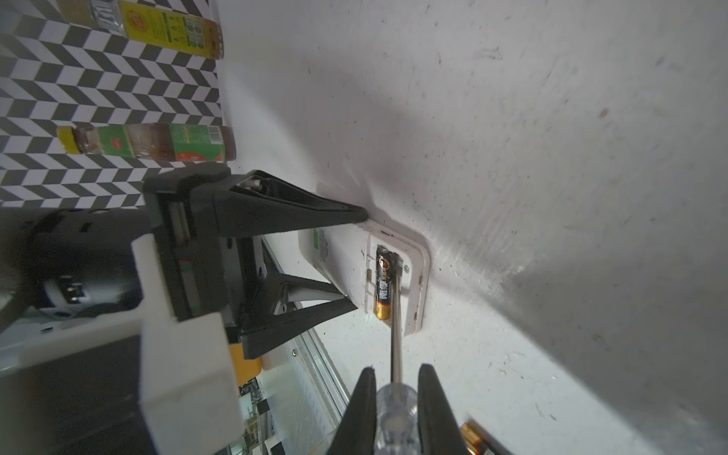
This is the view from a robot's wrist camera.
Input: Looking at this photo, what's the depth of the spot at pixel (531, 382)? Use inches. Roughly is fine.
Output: Around 4 inches
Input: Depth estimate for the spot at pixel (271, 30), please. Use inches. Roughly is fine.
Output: Around 10 inches
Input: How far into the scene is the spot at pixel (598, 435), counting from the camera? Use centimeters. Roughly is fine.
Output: Around 9 centimeters
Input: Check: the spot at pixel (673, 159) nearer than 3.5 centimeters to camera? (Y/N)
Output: N
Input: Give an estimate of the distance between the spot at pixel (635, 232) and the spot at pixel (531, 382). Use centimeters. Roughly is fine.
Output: Around 7 centimeters
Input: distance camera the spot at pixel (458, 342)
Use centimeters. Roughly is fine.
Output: Around 13 centimeters
